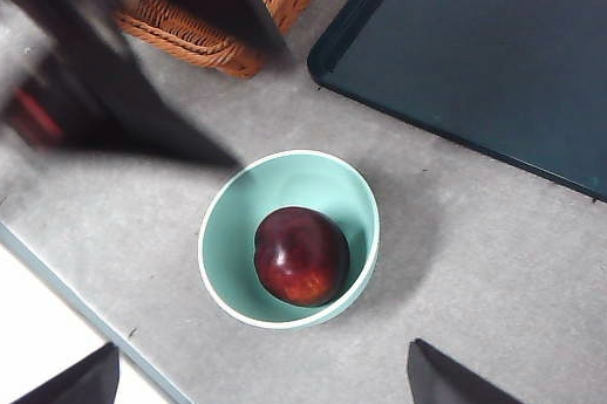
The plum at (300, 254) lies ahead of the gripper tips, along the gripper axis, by 186 millimeters.
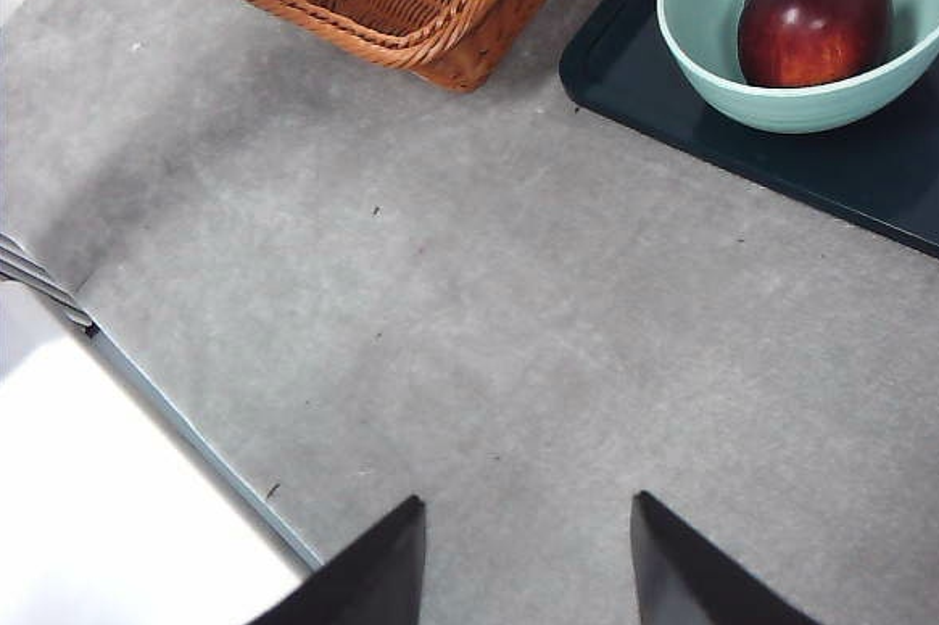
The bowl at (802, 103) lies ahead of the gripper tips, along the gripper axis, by 183 millimeters.
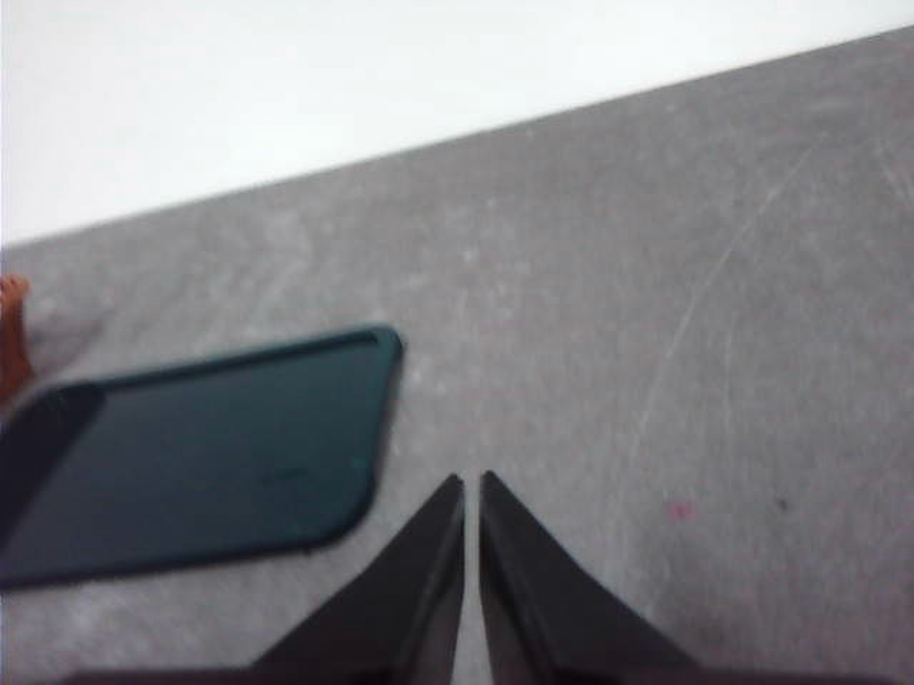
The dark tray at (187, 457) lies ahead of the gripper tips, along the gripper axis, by 203 millimeters.
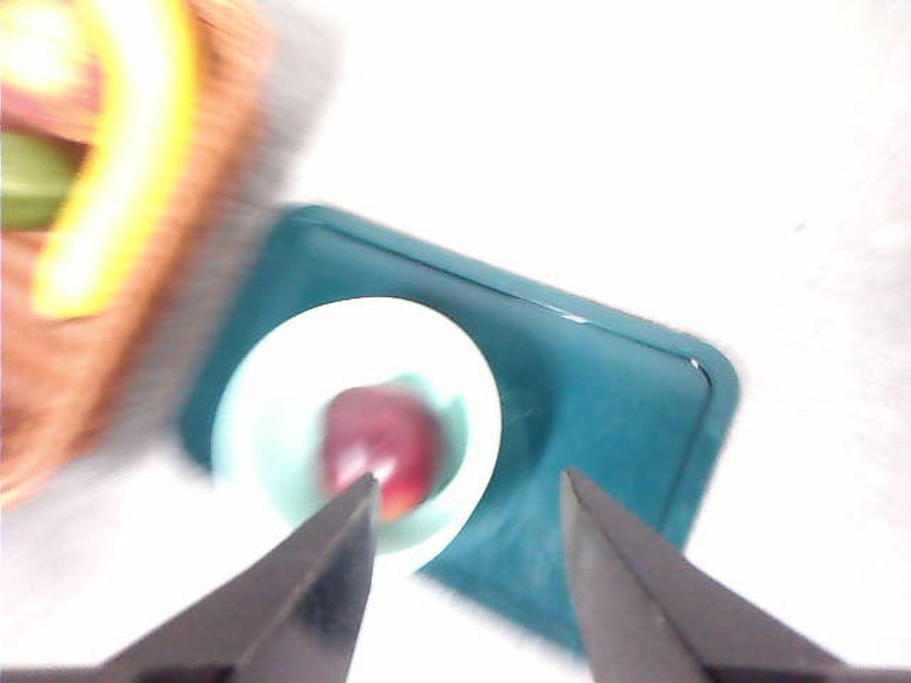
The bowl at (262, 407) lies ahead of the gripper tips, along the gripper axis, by 161 millimeters.
